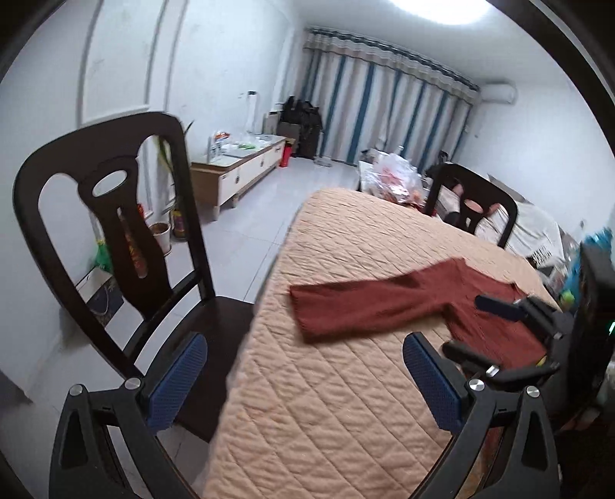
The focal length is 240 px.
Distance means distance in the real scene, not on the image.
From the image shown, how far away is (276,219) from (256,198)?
0.395 meters

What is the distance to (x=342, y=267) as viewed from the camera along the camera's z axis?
0.324 m

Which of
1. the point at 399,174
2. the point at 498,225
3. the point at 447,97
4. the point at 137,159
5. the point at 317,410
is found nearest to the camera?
the point at 317,410

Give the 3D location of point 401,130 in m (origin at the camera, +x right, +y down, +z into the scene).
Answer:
(1.691, -2.312, 3.338)

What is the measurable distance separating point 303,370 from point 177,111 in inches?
63.48

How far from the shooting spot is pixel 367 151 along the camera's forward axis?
3571 mm

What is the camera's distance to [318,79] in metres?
3.055

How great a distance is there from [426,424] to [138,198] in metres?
1.504

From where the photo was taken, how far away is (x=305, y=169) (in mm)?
3107

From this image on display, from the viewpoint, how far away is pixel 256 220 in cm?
180.5

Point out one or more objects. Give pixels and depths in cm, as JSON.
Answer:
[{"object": "chair", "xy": [115, 238], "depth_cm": 32.8}, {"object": "sweater", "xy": [388, 303], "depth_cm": 27.1}]

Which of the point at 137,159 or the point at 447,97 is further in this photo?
the point at 447,97

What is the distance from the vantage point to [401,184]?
4.612 feet

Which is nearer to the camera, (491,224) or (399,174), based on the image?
(399,174)

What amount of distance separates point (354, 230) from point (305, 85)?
4031 mm

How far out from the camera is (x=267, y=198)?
2144 mm

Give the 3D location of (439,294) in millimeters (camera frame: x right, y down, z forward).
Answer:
(196, 44, 297)

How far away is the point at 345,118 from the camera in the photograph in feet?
11.160
